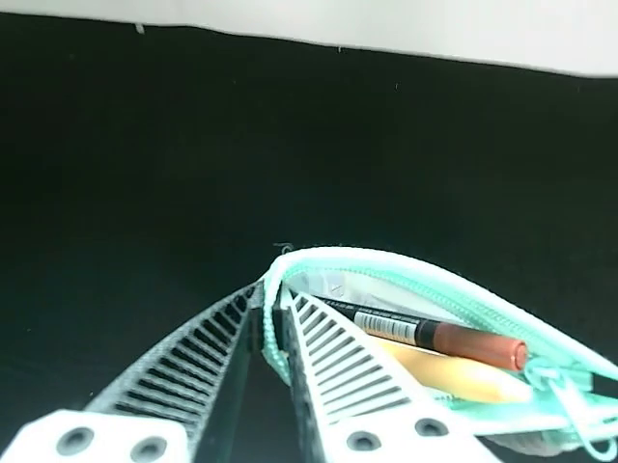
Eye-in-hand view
How far does the point at x=507, y=290 lie from the point of view of this shot, in mm?
Answer: approx. 360 mm
What's the straight distance from the point at x=333, y=244 over to the point at x=466, y=243, in mm?
Answer: approx. 114 mm
The point at x=282, y=406 closer than the point at x=581, y=64?
Answer: yes
How far away from the viewer does the point at x=333, y=244 sit, in mm?
Answer: approx. 360 mm
what's the real distance the point at x=581, y=64 to the point at x=395, y=184
[mm]
Answer: approx. 219 mm
Is distance camera to the point at x=395, y=184 smaller than 890 mm?
Answer: yes
Tell me how far it is between the point at x=282, y=406 and the point at x=507, y=290. [mm]
Answer: approx. 203 mm
Tell me the distance from the viewpoint to the point at x=466, y=243. [mm]
Answer: approx. 370 mm
